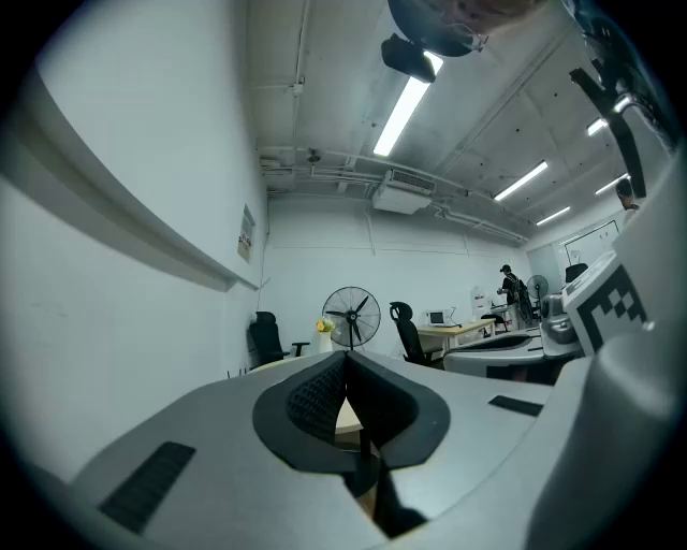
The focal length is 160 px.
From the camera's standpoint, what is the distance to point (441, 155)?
7.333 feet

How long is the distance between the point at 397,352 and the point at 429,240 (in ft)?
7.888

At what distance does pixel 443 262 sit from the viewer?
10.482ft

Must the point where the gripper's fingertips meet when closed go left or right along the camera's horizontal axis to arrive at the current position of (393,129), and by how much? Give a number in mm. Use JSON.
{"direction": "right", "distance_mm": 542}

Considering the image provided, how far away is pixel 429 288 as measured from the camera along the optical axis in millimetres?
2940

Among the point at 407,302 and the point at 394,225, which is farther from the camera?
the point at 394,225

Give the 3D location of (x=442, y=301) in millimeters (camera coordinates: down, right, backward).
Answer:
(571, 2027, -2948)

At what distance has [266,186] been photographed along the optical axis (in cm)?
228.4

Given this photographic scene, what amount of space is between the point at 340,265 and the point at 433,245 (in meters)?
2.145

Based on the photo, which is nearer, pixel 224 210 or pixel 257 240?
pixel 224 210

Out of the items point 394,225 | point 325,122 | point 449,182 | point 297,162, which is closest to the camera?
point 325,122

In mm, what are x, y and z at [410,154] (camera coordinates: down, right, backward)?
(-2048, 1168, -2294)

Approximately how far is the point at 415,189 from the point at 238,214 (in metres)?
2.650

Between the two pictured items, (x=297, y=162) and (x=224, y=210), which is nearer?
(x=224, y=210)

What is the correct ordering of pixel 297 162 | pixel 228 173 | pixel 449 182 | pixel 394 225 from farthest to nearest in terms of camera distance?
1. pixel 394 225
2. pixel 449 182
3. pixel 297 162
4. pixel 228 173

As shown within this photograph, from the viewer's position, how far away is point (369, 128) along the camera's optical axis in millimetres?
1668

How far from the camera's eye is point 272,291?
224.7 centimetres

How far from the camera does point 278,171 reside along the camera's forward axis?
2035 mm

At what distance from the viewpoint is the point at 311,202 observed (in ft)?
8.950

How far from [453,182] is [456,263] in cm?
185.4

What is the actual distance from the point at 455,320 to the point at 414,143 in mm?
2857

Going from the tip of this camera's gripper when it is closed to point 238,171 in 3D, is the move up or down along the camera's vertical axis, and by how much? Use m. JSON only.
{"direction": "up", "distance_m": 1.003}

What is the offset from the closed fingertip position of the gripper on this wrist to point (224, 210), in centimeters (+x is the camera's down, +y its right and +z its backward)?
(-55.2, -93.5, -95.4)

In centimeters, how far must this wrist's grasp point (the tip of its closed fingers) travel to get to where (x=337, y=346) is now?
240.2

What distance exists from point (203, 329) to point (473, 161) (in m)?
4.872

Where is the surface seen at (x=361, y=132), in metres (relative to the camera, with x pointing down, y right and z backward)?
(-1.831, 0.242, -1.710)

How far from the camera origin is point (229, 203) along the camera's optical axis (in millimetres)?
1126
